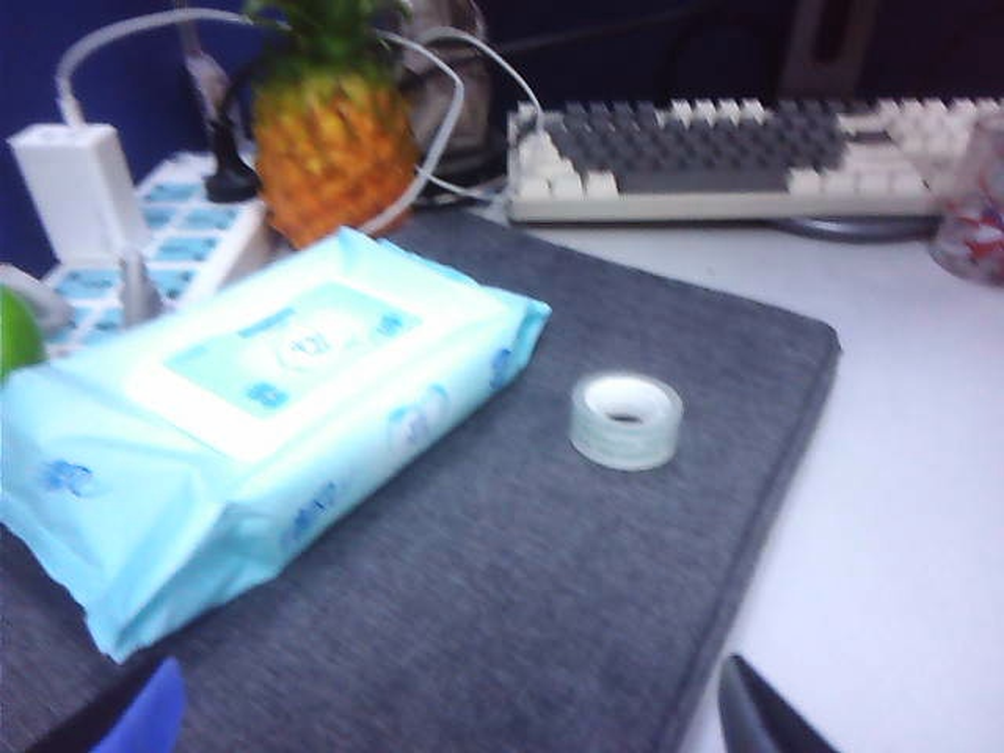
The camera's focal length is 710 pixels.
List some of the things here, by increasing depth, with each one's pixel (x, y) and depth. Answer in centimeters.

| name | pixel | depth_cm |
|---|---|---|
| blue wet wipes pack | [167, 469] | 22.8 |
| dark gray felt mat | [507, 592] | 24.3 |
| green round object | [21, 338] | 29.9 |
| clear tape roll | [620, 421] | 30.2 |
| white power adapter | [79, 181] | 38.7 |
| white cable | [69, 107] | 39.5 |
| pineapple | [336, 146] | 42.5 |
| white cable | [436, 33] | 48.3 |

